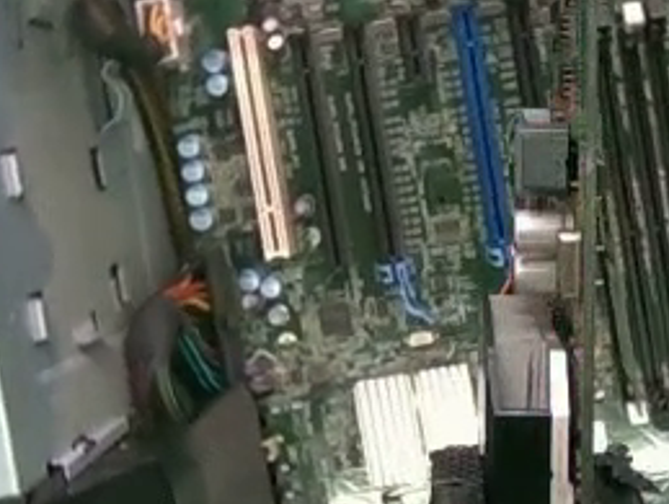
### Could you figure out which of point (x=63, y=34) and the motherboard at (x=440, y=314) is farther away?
motherboard at (x=440, y=314)

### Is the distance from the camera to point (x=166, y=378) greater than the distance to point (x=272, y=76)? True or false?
False.

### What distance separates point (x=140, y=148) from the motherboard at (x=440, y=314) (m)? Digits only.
0.125

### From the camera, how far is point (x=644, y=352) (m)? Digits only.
0.372

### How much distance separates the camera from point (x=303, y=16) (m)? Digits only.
0.380

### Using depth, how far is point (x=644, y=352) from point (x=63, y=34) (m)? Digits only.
0.230

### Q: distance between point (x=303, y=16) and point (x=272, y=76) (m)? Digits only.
0.025

